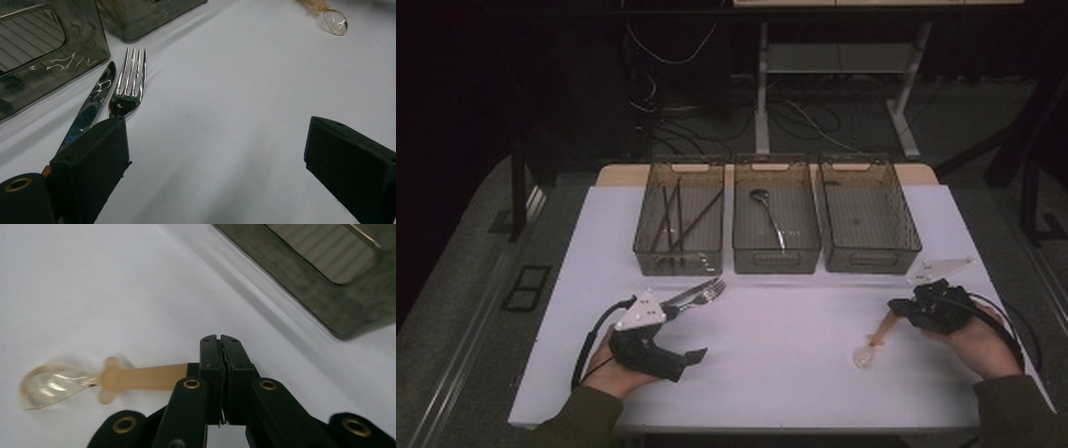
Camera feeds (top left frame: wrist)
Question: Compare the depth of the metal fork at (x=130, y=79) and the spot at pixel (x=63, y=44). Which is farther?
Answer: metal fork at (x=130, y=79)

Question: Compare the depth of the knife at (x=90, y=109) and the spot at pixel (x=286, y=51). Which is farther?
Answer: spot at pixel (x=286, y=51)

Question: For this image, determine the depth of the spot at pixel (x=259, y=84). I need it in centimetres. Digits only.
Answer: 19.4

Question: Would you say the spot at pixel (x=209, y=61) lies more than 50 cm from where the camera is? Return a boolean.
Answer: False

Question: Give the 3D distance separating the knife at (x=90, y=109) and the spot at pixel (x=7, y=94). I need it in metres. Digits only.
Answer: 0.051

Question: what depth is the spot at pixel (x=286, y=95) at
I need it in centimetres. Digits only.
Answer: 18.8

